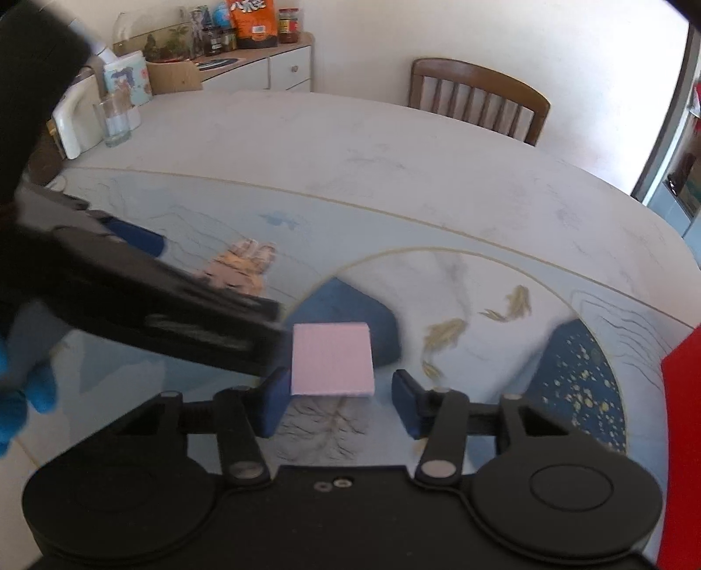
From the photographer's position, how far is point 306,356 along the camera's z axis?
0.487 ft

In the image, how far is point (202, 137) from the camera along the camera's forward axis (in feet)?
1.20

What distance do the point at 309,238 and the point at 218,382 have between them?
0.415 ft

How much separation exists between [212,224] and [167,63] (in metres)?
0.58

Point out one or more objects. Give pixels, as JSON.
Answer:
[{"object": "toy", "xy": [241, 268]}, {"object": "glass", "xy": [114, 119]}]

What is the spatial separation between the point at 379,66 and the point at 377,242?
100.6 cm

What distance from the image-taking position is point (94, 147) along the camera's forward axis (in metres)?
0.38

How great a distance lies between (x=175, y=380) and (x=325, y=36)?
3.905 ft

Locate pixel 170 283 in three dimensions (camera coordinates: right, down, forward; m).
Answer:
(-0.048, -0.004, 0.082)

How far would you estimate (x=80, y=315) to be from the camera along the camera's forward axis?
66 mm

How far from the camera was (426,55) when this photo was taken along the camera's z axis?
82.4 cm

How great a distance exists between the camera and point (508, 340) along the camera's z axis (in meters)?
0.19

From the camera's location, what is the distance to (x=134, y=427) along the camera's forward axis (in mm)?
67

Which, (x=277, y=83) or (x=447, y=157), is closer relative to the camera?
(x=447, y=157)

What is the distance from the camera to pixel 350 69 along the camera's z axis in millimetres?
942

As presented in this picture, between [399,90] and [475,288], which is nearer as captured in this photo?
[475,288]

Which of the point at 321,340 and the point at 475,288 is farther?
the point at 475,288

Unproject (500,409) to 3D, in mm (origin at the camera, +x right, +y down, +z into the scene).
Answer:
(44, 31, 81)
